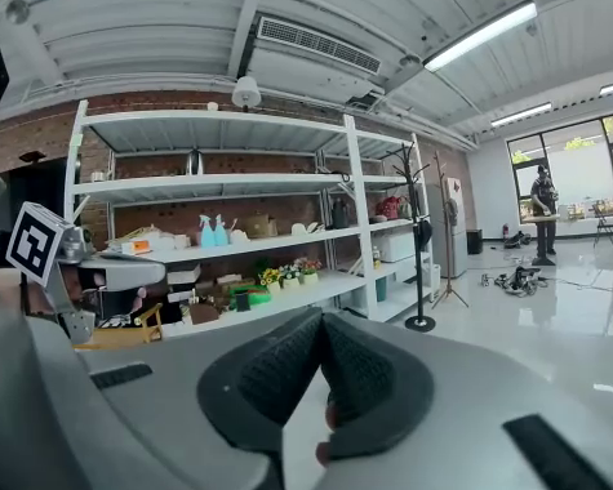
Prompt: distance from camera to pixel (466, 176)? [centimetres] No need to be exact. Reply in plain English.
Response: The range from the camera to pixel (466, 176) is 376 centimetres.

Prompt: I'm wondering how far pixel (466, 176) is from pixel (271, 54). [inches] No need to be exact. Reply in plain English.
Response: The real-world distance between pixel (271, 54) and pixel (466, 176) is approximately 201 inches.

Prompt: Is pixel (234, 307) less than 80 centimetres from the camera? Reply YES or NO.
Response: NO

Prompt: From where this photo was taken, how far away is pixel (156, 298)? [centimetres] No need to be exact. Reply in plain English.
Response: From the viewpoint of this photo, pixel (156, 298) is 136 centimetres away.

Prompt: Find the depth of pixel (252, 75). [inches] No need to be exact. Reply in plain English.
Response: In this image, the depth of pixel (252, 75) is roughly 55 inches.

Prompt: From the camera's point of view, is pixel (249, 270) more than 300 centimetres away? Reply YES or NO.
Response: NO

